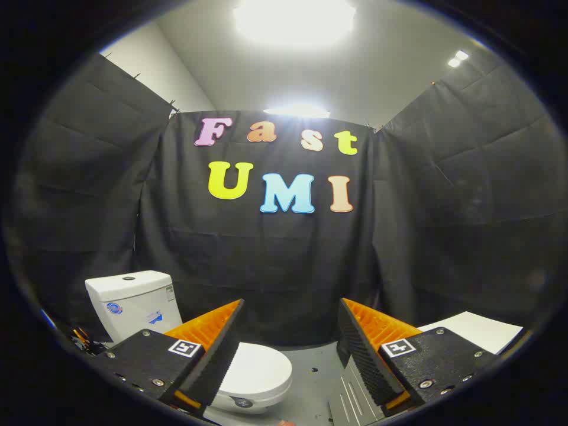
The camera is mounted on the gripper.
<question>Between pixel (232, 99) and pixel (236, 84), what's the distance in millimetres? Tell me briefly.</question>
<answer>420 mm</answer>
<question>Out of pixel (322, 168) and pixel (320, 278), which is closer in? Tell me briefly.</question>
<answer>Closer: pixel (320, 278)</answer>
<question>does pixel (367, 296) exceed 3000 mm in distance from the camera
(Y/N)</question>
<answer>N</answer>
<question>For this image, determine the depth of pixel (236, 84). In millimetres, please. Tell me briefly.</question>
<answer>Looks like 2559 mm.</answer>
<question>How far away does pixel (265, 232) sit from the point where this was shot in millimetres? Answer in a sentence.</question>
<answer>I'd estimate 1199 mm.</answer>
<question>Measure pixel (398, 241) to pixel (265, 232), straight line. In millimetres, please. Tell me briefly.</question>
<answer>807 mm or so.</answer>
